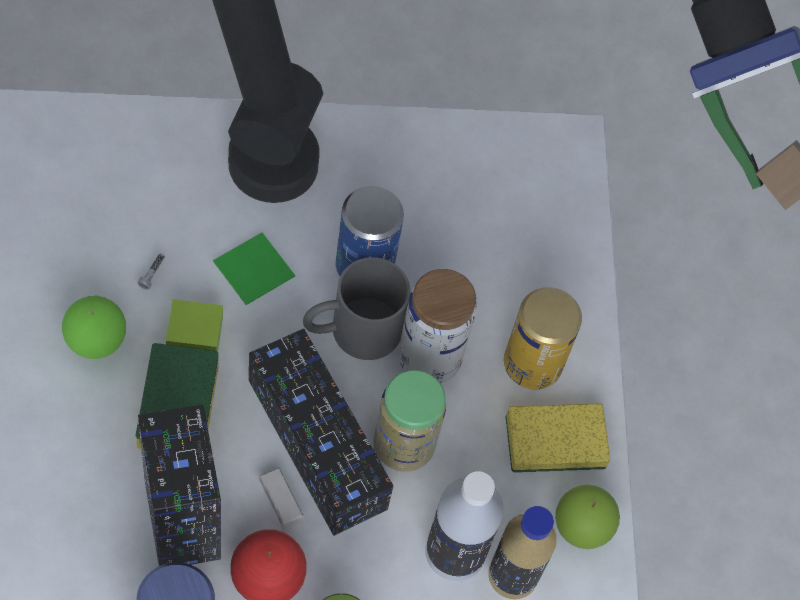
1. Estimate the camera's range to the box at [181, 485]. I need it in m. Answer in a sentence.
The box at [181, 485] lies at roughly 1.7 metres from the camera.
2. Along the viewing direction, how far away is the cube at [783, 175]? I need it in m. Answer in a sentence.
Along the camera's viewing axis, the cube at [783, 175] is 1.7 metres out.
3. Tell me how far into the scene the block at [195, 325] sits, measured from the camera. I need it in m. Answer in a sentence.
The range from the camera to the block at [195, 325] is 1.9 metres.
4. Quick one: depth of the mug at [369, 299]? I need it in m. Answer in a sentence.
The z-distance from the camera to the mug at [369, 299] is 2.0 metres.
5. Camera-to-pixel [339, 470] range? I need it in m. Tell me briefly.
From the lens, pixel [339, 470] is about 1.8 metres away.
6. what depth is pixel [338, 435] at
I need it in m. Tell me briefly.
The distance from the camera to pixel [338, 435] is 1.8 metres.
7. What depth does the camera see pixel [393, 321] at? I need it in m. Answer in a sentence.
The distance between the camera and pixel [393, 321] comes out to 1.9 metres.
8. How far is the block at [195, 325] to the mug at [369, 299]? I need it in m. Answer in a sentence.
Measured point to point, the block at [195, 325] and the mug at [369, 299] are 0.2 metres apart.
